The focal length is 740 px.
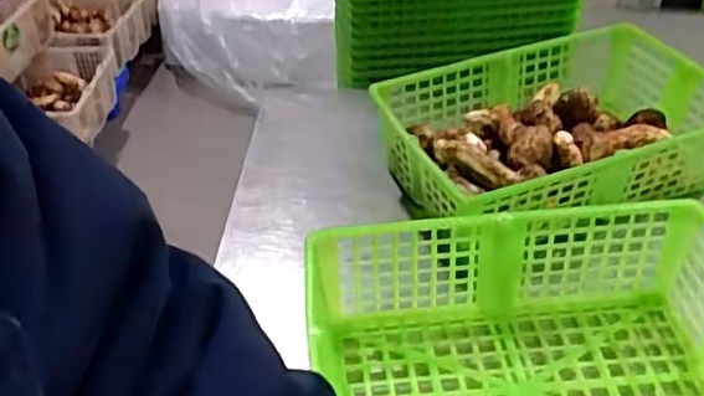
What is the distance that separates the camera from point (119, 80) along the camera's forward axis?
238.6 cm

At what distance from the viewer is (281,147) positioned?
1.000 meters

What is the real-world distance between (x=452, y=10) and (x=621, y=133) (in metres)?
0.390

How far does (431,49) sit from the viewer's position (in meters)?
1.154

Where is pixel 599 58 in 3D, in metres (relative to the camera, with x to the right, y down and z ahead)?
(0.314, -0.177, 0.951)

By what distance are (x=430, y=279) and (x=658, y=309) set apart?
0.212 metres

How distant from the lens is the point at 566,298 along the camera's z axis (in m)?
0.705

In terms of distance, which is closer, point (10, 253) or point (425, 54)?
point (10, 253)

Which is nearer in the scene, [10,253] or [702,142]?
[10,253]

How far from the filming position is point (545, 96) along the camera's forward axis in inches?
34.58

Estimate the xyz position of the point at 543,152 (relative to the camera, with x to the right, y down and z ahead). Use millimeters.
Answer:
(201, -48, 788)

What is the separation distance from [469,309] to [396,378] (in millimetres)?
105

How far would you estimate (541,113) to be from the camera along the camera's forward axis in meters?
0.815

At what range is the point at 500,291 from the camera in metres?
0.696

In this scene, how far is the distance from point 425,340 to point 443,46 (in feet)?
2.007

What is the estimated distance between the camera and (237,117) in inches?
111.21

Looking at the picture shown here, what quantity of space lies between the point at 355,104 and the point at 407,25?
0.165 metres

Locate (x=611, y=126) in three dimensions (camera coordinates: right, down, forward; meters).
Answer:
(0.299, -0.083, 0.867)

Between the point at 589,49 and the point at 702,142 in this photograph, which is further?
the point at 589,49

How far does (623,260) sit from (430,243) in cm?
18.0

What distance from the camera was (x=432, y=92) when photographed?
866 mm

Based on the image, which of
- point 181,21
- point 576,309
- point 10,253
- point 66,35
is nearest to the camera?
point 10,253

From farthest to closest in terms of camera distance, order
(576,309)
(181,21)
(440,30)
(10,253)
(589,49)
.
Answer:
(181,21)
(440,30)
(589,49)
(576,309)
(10,253)
